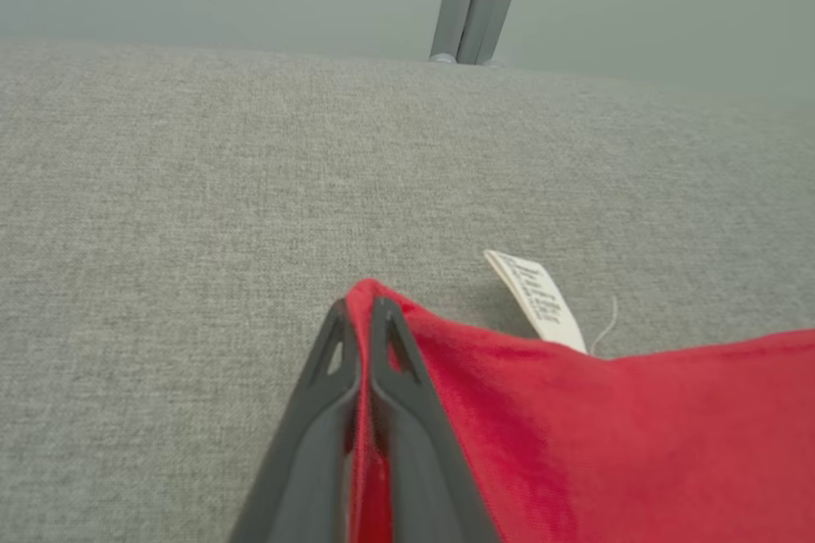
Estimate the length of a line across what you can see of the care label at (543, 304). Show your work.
Real size ≈ 3.2 cm
Edges: (508, 253), (574, 349)
Apparent size = √((574 − 508)² + (349 − 253)²) = 116 px
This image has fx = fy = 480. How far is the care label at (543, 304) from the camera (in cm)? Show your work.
Depth = focal length × real size / apparent size = 480 × 3.2 / 116 = 13.2 cm
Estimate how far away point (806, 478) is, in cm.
11.0
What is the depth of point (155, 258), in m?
0.138
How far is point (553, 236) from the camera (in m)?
0.162
